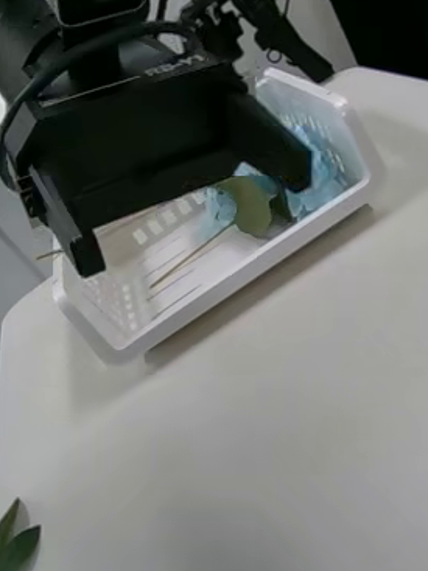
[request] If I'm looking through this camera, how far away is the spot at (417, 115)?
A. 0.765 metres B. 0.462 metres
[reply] A
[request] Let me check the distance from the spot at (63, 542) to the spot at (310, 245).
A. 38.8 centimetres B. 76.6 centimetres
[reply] A
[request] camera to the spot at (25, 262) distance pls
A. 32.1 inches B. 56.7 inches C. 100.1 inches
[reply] C
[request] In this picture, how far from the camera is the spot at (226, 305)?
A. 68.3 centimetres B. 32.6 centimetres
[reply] A
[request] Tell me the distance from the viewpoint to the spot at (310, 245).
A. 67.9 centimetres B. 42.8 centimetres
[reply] A
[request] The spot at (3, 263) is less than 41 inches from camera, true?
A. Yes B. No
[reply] B
